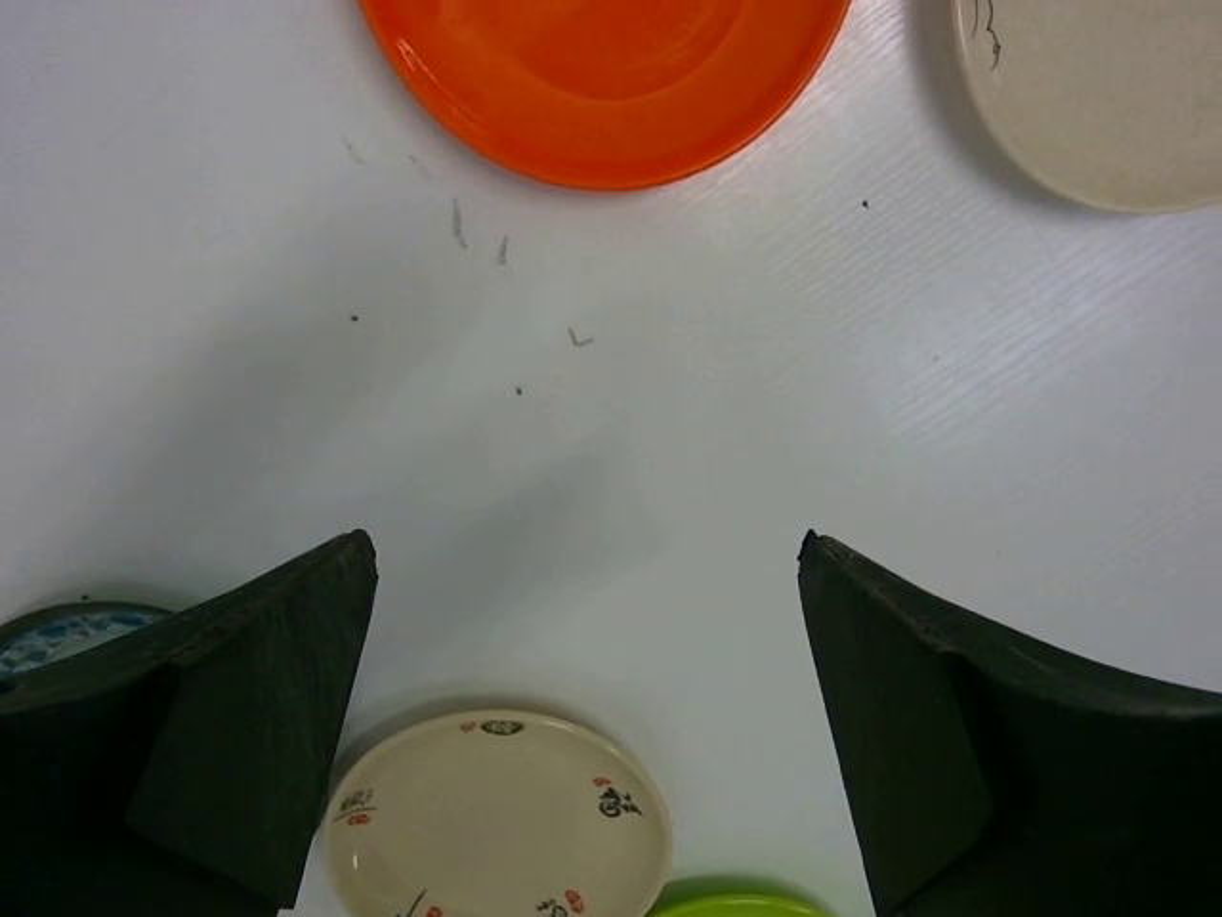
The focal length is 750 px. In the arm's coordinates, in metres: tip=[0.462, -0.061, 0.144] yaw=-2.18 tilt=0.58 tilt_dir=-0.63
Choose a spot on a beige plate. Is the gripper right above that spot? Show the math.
Beige plate: at (497, 812)
Where the gripper would land: (592, 407)
Offset right in the image ≈ -0.046 m
Offset up in the image ≈ -0.188 m
Image right, in the arm's axes = (cos(yaw), sin(yaw)) = (cos(-2.18), sin(-2.18)) = (-0.572, -0.820)
Image up, in the arm's axes = (-sin(yaw), cos(yaw)) = (0.820, -0.572)
Move = offset right * image right + offset up * image up = -0.046 * (-0.572, -0.820) + (-0.188) * (0.820, -0.572) = (-0.128, 0.145) m
Goal = tip + move = (0.462, -0.061) + (-0.128, 0.145) = (0.334, 0.084) m
Length of the move = sqrt((-0.128)^2 + 0.145^2) = 0.193 m
Lined up (within 0.02 m)? 0.193 >= 0.02, so no
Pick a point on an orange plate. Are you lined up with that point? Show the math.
Orange plate: at (602, 77)
Where the gripper would land: (592, 407)
Offset right in the image ≈ 0.004 m
Offset up in the image ≈ 0.109 m
Image right, in the arm's axes = (cos(yaw), sin(yaw)) = (cos(-2.18), sin(-2.18)) = (-0.572, -0.820)
Image up, in the arm's axes = (-sin(yaw), cos(yaw)) = (0.820, -0.572)
Move = offset right * image right + offset up * image up = 0.004 * (-0.572, -0.820) + 0.109 * (0.820, -0.572) = (0.087, -0.066) m
Goal = tip + move = (0.462, -0.061) + (0.087, -0.066) = (0.549, -0.127) m
Length of the move = sqrt(0.087^2 + (-0.066)^2) = 0.109 m
Lined up (within 0.02 m)? 0.109 >= 0.02, so no
